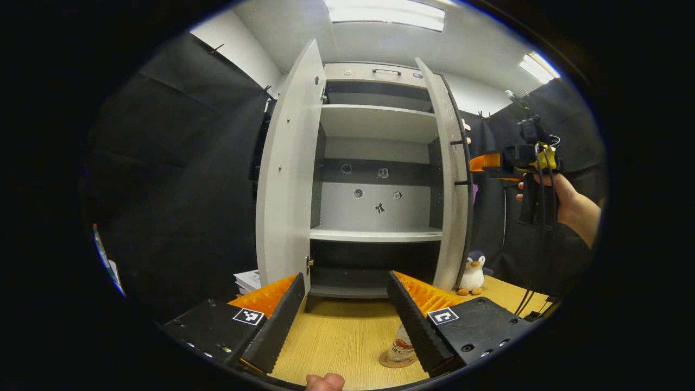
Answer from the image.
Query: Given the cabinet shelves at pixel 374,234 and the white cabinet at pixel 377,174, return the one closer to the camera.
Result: cabinet shelves
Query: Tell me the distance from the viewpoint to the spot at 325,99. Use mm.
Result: 474
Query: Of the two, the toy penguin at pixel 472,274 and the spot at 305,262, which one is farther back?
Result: toy penguin at pixel 472,274
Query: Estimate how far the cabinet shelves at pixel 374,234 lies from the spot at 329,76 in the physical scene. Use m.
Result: 0.63
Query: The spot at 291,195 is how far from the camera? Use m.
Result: 0.29
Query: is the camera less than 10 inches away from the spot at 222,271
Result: No
